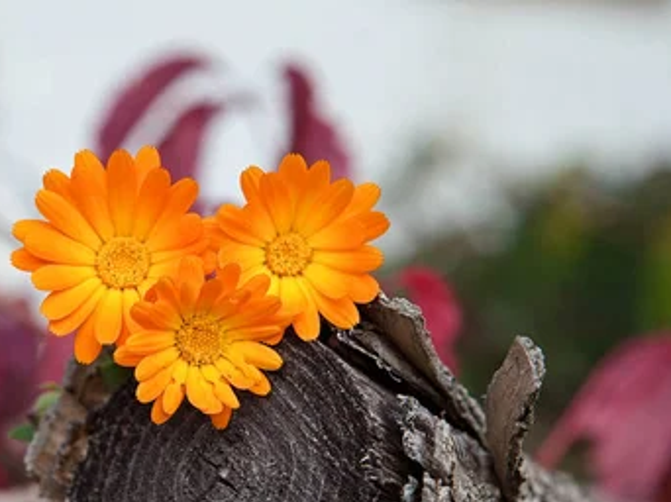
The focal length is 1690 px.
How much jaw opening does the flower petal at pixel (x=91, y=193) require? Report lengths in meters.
0.008 m.

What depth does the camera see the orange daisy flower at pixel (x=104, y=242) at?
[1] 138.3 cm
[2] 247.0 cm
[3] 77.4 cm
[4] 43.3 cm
[4] 43.3 cm

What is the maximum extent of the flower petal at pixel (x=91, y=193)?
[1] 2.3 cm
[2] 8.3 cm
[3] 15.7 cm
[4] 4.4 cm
[1] 2.3 cm

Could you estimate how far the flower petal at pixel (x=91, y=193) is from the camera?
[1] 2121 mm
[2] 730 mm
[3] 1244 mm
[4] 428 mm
[4] 428 mm

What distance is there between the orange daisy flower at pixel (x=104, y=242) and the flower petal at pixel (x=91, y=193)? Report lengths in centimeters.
1.3 cm.

